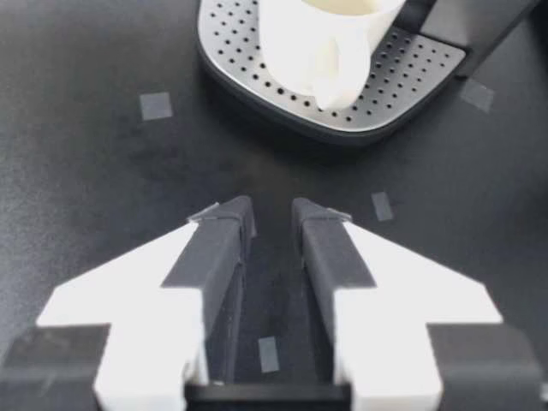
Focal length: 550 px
Find the real distance, not the image one, between the cup at column 317, row 35 and point column 439, row 55. Answer in cm. Round it.
Answer:
12
How far does the camera sit from point column 439, row 55? Answer in cm. Round it.
Answer:
36
Order the cup at column 317, row 35 and point column 474, row 139 by distance to the camera: which is closest?
Answer:
cup at column 317, row 35
Say the depth of point column 541, row 289. Answer in cm. Round it.
Answer:
35
What's the z-distance of point column 279, row 304 from the camera? Answer in cm. Round it.
Answer:
33
Camera distance of point column 172, row 26? Answer in cm. Round it.
Answer:
38
